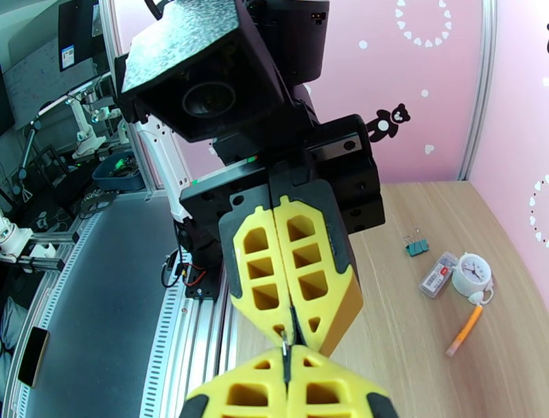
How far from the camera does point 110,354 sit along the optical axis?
431 mm

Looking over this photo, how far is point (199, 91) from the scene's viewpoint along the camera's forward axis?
0.251 ft

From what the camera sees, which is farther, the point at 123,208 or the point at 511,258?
the point at 123,208

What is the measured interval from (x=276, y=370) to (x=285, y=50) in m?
0.157

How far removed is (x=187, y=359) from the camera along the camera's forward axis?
1.443 feet

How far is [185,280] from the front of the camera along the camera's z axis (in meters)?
0.562

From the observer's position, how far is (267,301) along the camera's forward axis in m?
0.114

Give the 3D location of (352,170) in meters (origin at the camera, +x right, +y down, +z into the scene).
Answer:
(0.033, -0.022, 0.139)

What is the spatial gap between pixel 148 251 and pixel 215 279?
0.213 m

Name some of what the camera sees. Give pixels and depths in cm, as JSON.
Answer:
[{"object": "orange pen", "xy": [466, 330], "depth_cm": 42.4}, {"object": "teal clip", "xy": [416, 246], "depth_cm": 59.9}, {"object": "white alarm clock", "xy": [473, 269], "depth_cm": 50.5}, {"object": "red-and-white tag", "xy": [438, 274], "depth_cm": 52.5}]

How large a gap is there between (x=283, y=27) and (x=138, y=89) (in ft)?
0.350

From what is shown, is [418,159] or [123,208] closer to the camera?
[123,208]

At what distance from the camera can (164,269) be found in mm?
598

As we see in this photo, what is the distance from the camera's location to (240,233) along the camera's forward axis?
12.1 cm

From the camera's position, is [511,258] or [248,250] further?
[511,258]

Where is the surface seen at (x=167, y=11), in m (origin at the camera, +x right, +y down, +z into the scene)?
(-0.038, -0.066, 0.067)

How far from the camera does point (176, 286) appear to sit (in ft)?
1.854

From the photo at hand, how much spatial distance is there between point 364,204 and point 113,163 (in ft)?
3.511
